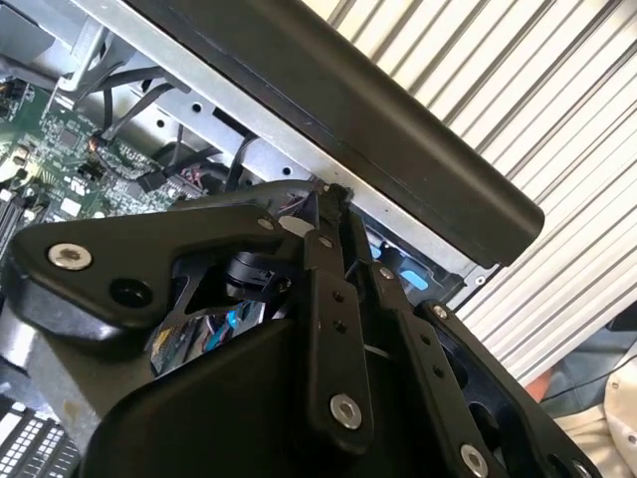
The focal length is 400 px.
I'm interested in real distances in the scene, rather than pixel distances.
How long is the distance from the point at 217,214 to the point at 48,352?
48 millimetres

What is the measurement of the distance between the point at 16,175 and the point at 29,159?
0.70 inches

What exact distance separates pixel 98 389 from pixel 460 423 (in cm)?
6.2

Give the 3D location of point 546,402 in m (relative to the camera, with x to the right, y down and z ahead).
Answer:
(0.400, 0.287, 0.679)

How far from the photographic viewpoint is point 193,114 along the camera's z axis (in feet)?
0.72

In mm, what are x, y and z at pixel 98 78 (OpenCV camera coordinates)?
(-102, -74, 181)

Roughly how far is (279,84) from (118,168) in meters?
0.22

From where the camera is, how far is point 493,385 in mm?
97

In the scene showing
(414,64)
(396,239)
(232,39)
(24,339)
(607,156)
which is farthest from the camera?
(607,156)

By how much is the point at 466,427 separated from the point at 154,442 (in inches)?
2.11

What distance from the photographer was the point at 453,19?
0.29 m

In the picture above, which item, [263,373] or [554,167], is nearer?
[263,373]

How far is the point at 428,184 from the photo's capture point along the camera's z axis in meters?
0.17

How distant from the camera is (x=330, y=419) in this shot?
61 millimetres

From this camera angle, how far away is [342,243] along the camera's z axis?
141 mm

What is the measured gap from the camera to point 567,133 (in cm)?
33.3

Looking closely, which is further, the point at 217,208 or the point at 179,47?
the point at 179,47

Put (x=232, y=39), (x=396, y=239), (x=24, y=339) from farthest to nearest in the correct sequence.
(x=396, y=239) > (x=232, y=39) > (x=24, y=339)

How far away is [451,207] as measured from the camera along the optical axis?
173mm

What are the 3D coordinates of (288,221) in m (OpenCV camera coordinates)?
(-0.009, -0.005, 0.125)

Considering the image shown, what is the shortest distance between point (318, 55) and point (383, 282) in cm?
8.7

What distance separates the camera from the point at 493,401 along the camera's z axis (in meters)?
0.10
